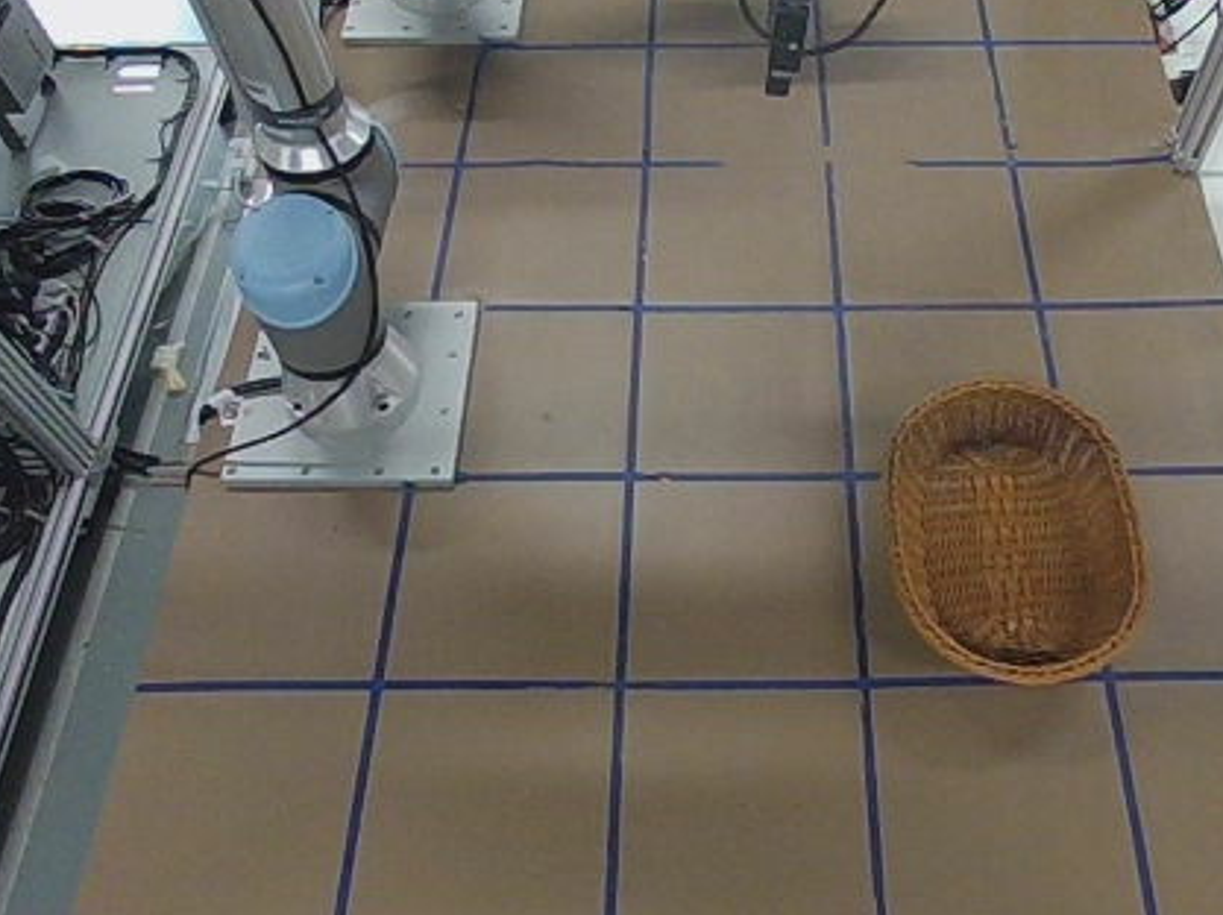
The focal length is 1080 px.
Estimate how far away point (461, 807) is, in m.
1.004
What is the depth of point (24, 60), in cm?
227.0
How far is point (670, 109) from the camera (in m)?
1.467
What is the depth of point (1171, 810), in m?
0.996
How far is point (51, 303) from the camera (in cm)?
212.7
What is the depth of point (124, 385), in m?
2.101
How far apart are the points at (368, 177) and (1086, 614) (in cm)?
84.7
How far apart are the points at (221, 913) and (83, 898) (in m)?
0.124
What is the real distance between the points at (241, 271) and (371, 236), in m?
0.136
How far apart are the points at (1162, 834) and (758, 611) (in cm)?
43.0
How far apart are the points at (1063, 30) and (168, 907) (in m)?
1.553
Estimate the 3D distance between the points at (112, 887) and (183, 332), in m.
1.658
